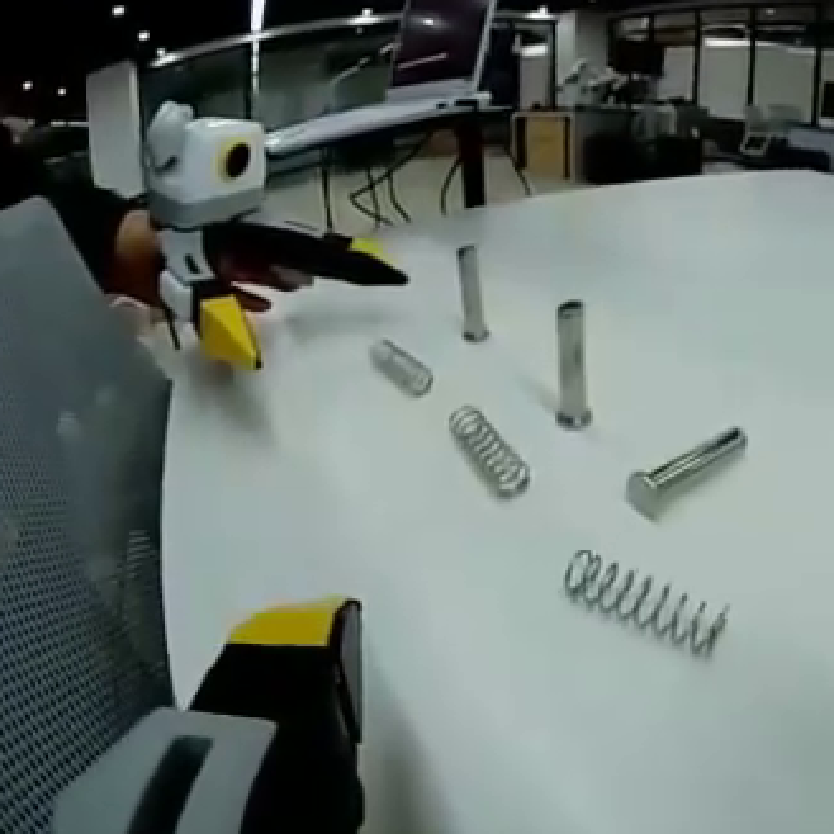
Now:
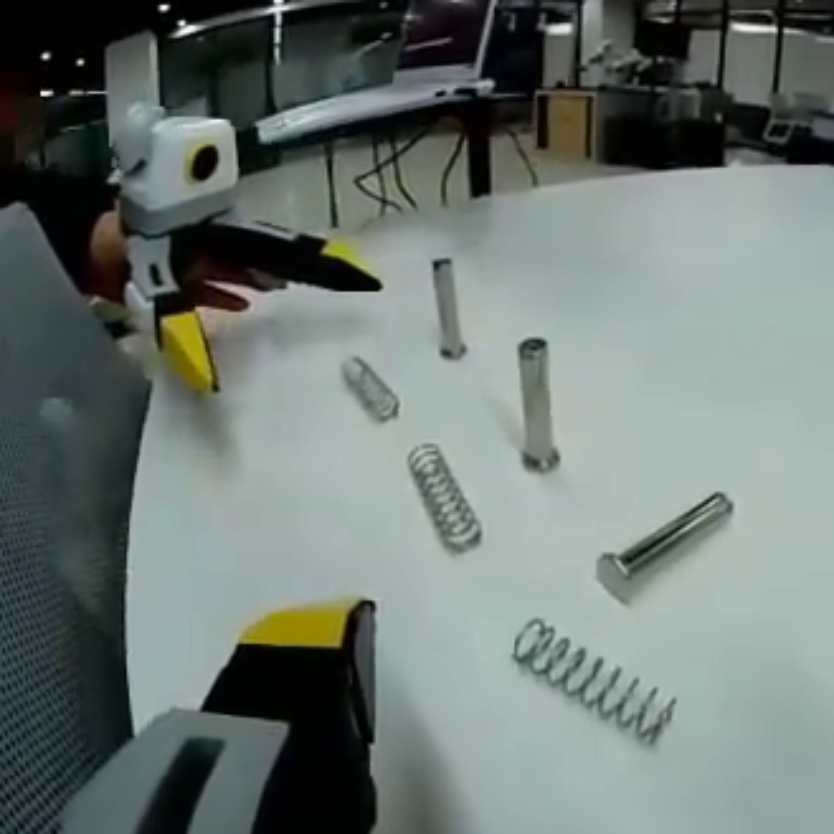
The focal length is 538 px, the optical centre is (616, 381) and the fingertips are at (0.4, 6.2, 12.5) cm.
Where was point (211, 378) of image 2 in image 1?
[254, 354]
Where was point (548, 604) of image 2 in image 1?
[594, 537]
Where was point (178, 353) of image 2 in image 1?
[220, 332]
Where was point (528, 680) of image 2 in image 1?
[581, 610]
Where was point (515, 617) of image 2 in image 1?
[564, 551]
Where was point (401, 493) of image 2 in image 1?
[443, 454]
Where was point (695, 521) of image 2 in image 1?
[714, 451]
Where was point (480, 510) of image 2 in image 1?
[526, 458]
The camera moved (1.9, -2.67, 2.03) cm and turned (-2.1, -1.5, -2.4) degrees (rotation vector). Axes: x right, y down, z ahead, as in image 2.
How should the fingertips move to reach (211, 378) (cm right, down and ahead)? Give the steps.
Match in image 1: (254, 354)
Lens distortion: too large to triangulate
Estimated depth ≈ 20.1 cm
Right of the camera ≈ -19.1 cm
Down from the camera ≈ -0.1 cm
Offset = (right, down, depth) - fingertips = (-19.1, -0.1, 20.1) - (0.4, 6.2, 12.5) = (-19.5, -6.3, 7.6) cm
Between the fingers? no
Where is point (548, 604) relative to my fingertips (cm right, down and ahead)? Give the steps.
Match in image 1: (594, 537)
Lens distortion: too large to triangulate
Estimated depth ≈ 17.2 cm
Right of the camera ≈ -2.3 cm
Down from the camera ≈ 7.6 cm
Offset = (right, down, depth) - fingertips = (-2.3, 7.6, 17.2) - (0.4, 6.2, 12.5) = (-2.7, 1.4, 4.7) cm
Between the fingers? no
